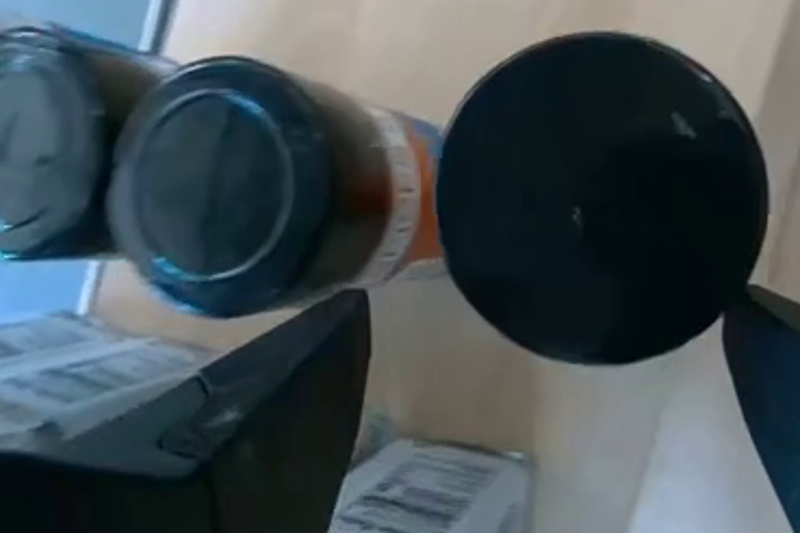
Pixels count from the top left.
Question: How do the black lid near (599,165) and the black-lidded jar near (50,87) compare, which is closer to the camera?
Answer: black lid

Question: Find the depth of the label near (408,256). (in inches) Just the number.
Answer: 5.7

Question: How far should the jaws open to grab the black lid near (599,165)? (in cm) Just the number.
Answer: 4.3

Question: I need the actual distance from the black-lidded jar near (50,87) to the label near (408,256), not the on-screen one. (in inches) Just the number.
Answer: 2.9

